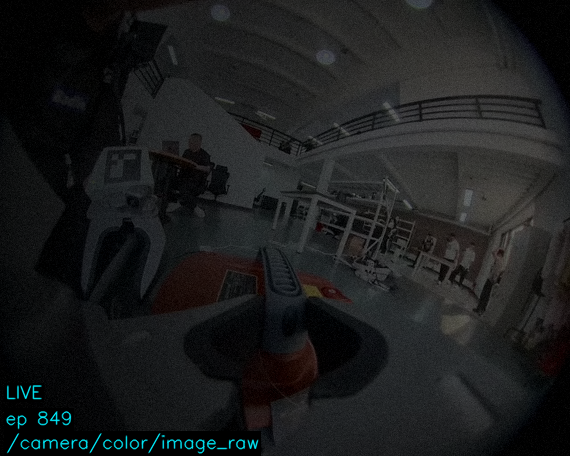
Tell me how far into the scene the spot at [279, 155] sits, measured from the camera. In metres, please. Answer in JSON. {"estimate_m": 5.19}
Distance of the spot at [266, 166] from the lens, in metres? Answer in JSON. {"estimate_m": 6.08}
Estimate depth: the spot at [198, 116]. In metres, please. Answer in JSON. {"estimate_m": 2.59}
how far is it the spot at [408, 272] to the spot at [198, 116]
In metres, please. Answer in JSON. {"estimate_m": 7.22}
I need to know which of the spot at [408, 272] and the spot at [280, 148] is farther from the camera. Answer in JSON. {"estimate": "spot at [280, 148]"}
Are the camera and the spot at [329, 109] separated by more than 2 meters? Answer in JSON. {"estimate": true}
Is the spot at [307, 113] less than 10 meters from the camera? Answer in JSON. {"estimate": true}
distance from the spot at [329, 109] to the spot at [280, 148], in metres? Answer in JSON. {"estimate_m": 2.67}
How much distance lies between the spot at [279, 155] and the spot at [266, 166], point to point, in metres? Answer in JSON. {"estimate_m": 1.11}
